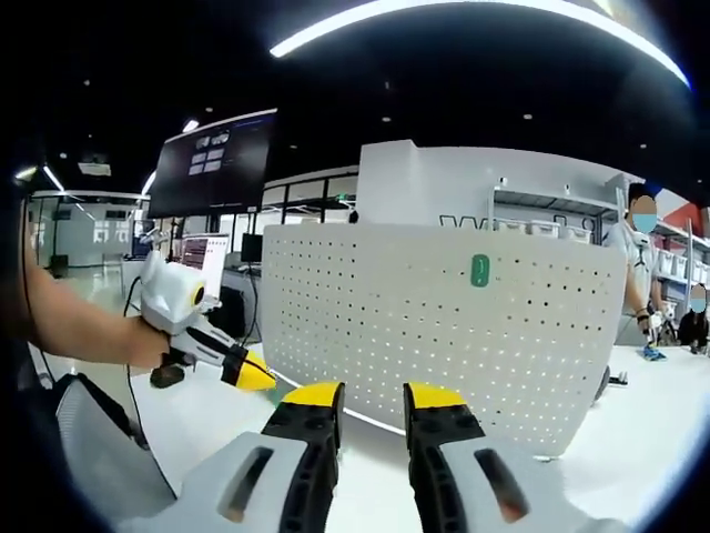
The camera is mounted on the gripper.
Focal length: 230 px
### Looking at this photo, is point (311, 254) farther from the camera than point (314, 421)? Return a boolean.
True

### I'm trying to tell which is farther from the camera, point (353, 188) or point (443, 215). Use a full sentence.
Of point (353, 188) and point (443, 215), the one farther from the camera is point (353, 188).

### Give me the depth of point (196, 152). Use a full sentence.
From where the picture was taken, point (196, 152) is about 59.6cm away.

